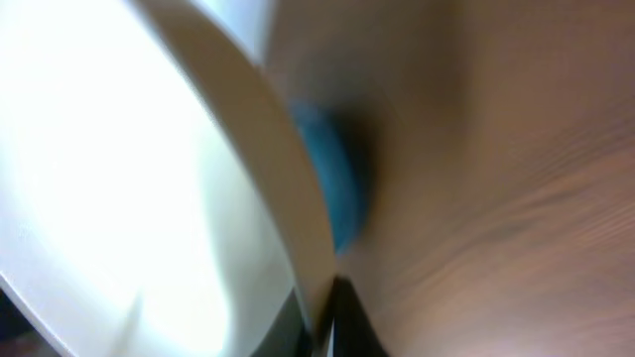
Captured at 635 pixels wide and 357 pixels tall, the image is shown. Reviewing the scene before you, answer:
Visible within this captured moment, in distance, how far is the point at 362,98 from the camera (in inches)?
13.60

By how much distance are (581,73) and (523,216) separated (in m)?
0.102

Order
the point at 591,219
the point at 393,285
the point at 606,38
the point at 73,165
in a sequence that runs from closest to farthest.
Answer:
the point at 73,165 → the point at 606,38 → the point at 591,219 → the point at 393,285

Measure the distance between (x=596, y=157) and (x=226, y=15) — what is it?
0.456m

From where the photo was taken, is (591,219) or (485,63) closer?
(591,219)

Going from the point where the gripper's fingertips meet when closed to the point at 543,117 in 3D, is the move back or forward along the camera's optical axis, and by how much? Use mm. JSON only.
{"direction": "forward", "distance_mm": 113}

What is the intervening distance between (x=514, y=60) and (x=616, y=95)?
0.060 m

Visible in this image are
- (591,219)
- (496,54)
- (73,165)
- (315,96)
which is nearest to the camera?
(73,165)

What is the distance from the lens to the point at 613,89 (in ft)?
0.580

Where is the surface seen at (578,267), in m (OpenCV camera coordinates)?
(0.177, 0.060, 0.213)

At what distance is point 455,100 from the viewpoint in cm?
25.6

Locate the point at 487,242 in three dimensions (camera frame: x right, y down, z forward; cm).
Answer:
(14.3, 5.4, 26.4)

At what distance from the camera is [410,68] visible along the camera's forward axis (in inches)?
11.20

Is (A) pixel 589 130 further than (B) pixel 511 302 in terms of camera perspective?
No

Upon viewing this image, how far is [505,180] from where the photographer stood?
0.240 meters

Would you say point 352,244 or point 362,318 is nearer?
point 362,318

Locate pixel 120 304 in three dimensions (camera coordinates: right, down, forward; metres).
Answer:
(-0.103, 0.068, 0.170)

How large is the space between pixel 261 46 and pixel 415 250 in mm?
382

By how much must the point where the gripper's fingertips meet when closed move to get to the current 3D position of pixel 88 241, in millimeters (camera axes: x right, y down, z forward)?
(-117, -1, 71)

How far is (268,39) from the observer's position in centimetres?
48.4

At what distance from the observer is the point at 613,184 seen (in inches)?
7.35

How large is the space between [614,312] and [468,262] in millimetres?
98

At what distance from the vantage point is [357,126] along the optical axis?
363mm

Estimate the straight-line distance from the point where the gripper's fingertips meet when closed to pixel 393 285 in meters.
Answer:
0.316

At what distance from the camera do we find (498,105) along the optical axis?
23.0 centimetres

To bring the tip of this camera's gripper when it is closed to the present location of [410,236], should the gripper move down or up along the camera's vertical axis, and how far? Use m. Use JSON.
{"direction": "down", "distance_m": 0.027}

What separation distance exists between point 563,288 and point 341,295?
0.229m
